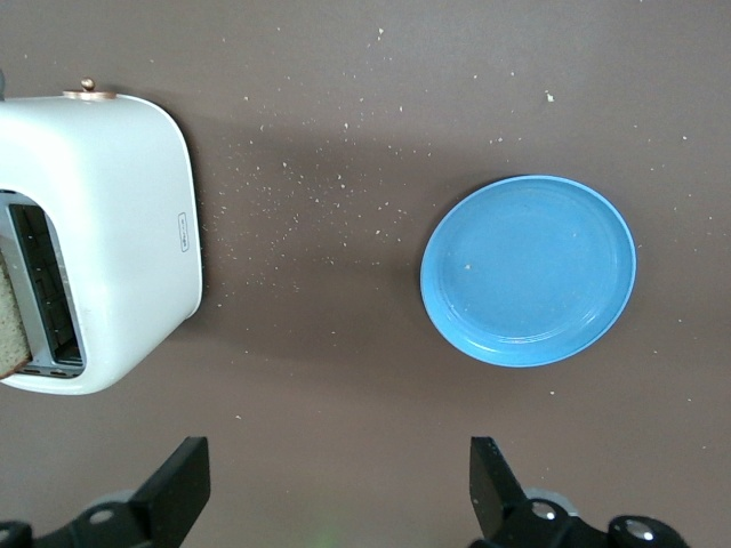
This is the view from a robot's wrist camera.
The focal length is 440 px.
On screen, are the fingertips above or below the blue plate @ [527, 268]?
below
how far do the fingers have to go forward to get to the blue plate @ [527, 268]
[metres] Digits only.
0.275
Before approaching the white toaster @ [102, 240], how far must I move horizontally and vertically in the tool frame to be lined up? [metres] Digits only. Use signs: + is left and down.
(0.178, -0.076)
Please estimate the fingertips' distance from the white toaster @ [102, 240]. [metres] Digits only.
0.245
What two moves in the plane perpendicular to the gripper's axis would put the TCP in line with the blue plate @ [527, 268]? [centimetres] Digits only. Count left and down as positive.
(-16.5, -4.8)
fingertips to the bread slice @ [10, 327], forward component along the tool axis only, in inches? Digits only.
6.5
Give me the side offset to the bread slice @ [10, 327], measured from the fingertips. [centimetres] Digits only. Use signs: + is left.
25.9
